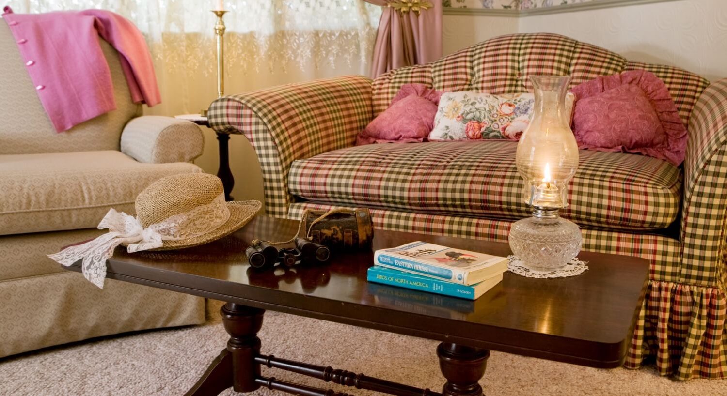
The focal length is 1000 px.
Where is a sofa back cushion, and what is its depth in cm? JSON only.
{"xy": [527, 62], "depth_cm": 339.6}
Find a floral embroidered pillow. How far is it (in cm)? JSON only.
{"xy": [485, 115], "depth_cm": 328.4}
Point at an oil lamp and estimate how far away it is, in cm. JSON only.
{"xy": [546, 179], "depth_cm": 208.8}
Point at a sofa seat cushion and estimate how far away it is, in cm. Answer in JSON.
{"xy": [488, 181], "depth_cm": 273.6}
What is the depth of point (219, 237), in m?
2.30
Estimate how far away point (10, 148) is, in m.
3.16
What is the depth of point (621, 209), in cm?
259.3
